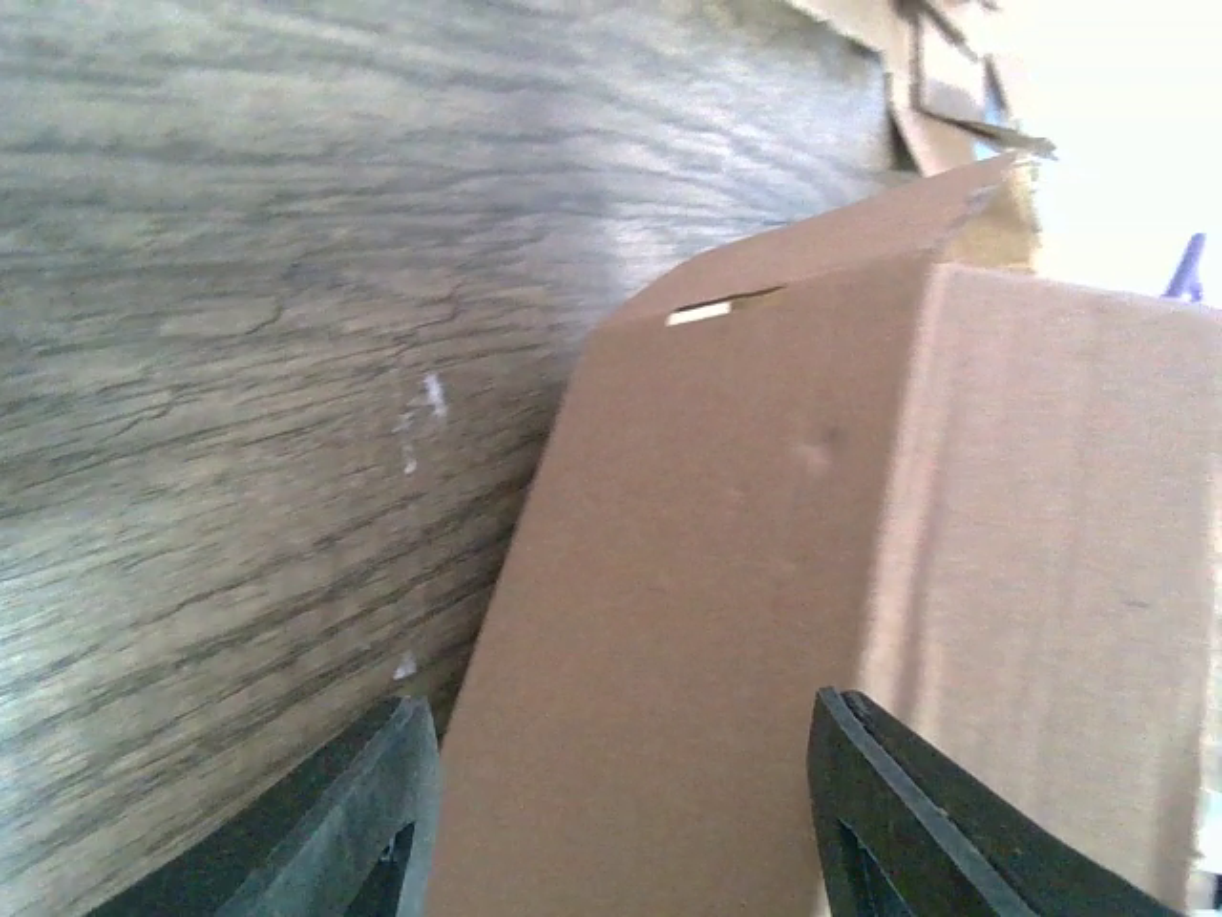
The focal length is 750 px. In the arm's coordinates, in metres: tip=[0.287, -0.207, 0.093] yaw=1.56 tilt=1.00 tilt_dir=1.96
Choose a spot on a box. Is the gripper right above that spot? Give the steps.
Box: at (875, 467)
Spot straight below the gripper: (264, 623)
Error right in the image ≈ 0.040 m
Error up in the image ≈ 0.032 m
Image right, in the arm's axes = (cos(yaw), sin(yaw)) = (cos(1.56), sin(1.56)) = (0.011, 1.000)
Image up, in the arm's axes = (-sin(yaw), cos(yaw)) = (-1.000, 0.011)
Move = error right × image right + error up × image up = 0.040 × (0.011, 1.000) + 0.032 × (-1.000, 0.011) = (-0.032, 0.040) m
Target = tip + move = (0.287, -0.207) + (-0.032, 0.040) = (0.255, -0.167) m
Distance to move = √((-0.032)² + 0.040²) = 0.051 m
Lined up (within 0.02 m)? 0.051 ≥ 0.02, so no
